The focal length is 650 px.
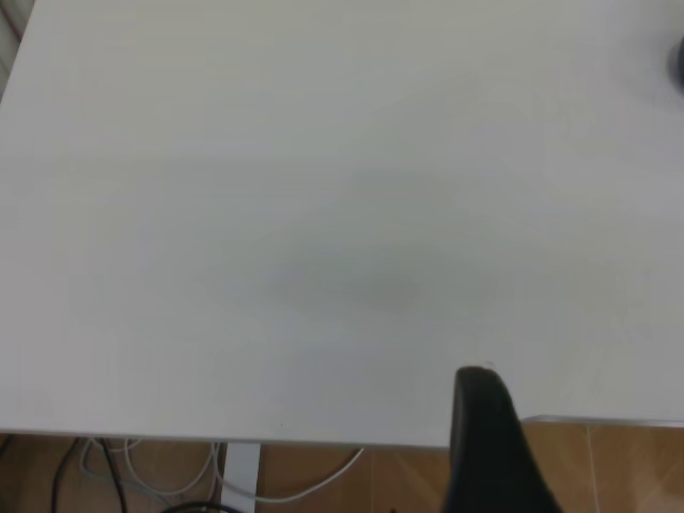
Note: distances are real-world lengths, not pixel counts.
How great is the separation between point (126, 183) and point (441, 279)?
27.2 cm

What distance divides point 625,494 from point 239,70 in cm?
98.4

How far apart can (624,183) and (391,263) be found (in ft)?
0.68

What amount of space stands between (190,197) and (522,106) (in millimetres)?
298

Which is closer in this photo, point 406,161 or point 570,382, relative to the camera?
point 570,382

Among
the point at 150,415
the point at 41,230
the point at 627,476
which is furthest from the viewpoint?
the point at 627,476

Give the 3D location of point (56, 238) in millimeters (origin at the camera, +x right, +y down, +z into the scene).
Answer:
(-233, -20, 526)

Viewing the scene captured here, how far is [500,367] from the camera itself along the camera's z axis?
0.48 meters

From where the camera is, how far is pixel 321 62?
0.60 meters

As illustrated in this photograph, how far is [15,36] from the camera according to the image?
70.9 cm

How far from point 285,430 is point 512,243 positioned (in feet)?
0.75

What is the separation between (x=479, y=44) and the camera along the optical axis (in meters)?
0.61

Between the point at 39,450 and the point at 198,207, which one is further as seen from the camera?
the point at 39,450

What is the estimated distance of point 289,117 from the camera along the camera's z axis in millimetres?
577

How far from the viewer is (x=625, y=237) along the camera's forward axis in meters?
0.52

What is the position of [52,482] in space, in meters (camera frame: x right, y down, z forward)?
(-0.530, 0.391, 1.183)

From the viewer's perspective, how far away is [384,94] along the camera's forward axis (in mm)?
587

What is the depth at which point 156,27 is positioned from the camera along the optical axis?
0.62 m

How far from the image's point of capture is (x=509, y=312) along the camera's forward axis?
49.6 centimetres

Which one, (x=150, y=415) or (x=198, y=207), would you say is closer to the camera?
(x=150, y=415)

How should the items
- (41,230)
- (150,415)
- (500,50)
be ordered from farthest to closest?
1. (500,50)
2. (41,230)
3. (150,415)

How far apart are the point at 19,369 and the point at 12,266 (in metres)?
0.09

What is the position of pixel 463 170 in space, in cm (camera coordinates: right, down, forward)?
(9.6, -7.9, 55.2)
